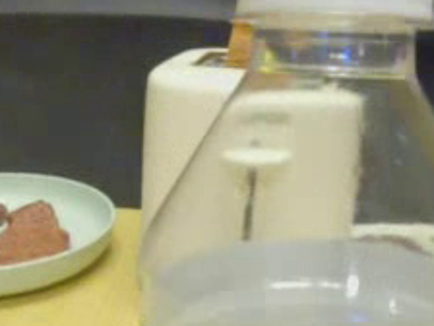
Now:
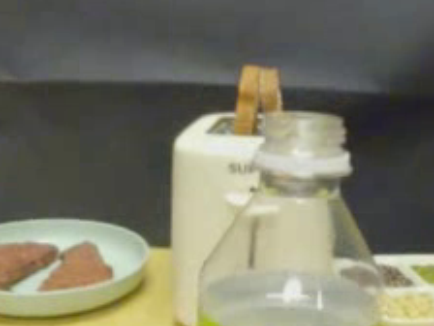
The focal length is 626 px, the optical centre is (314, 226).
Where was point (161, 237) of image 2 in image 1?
[130, 195]
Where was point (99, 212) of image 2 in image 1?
[59, 166]
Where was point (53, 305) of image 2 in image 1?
out of view
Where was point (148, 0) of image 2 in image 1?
out of view
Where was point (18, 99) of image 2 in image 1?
out of view
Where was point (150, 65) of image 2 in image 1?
out of view
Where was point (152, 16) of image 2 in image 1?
out of view
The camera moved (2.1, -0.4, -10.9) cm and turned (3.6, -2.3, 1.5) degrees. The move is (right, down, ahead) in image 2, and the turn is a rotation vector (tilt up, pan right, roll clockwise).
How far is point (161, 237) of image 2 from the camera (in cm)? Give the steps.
Match in image 1: (130, 195)
Lens distortion: too large to triangulate
Estimated depth ≈ 75.1 cm
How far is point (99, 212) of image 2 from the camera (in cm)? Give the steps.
Match in image 1: (59, 166)
Lens distortion: too large to triangulate
Estimated depth ≈ 73.2 cm
